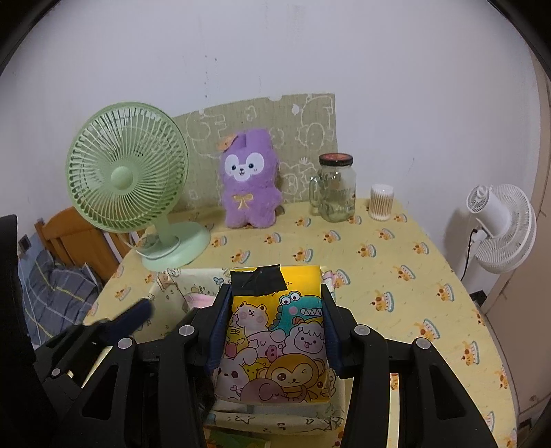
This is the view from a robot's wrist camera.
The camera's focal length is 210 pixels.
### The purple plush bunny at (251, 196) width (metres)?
0.118

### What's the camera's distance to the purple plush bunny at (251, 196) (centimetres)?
43.9

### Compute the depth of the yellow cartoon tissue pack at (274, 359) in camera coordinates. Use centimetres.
8.2

